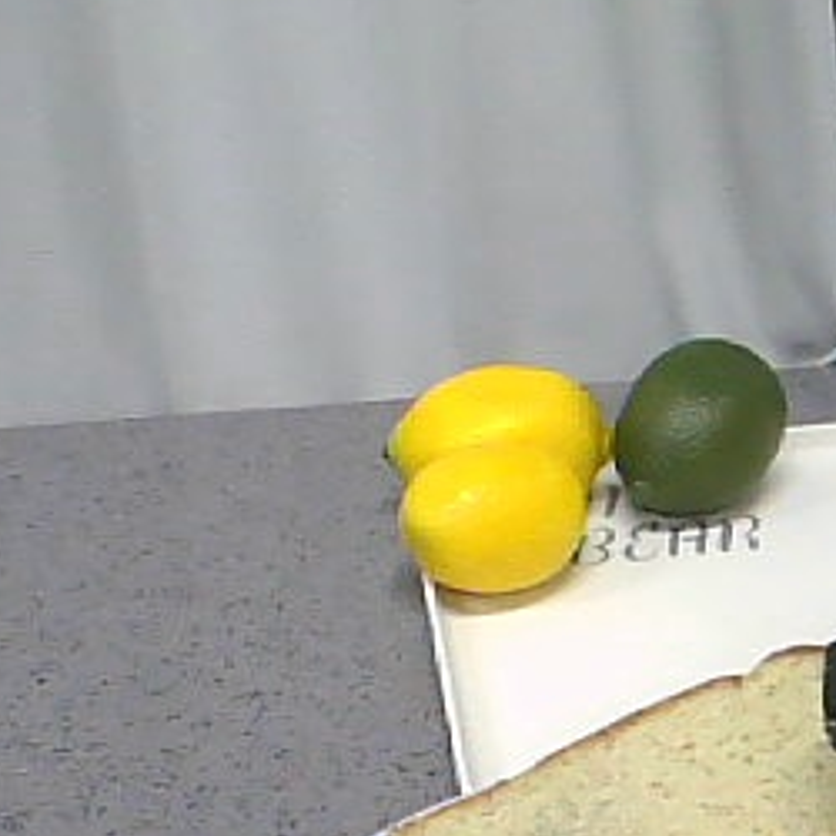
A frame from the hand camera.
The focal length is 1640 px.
the lime at <703, 426> span across - 6.8 cm
the lime at <703, 426> range from camera - 64.8 cm
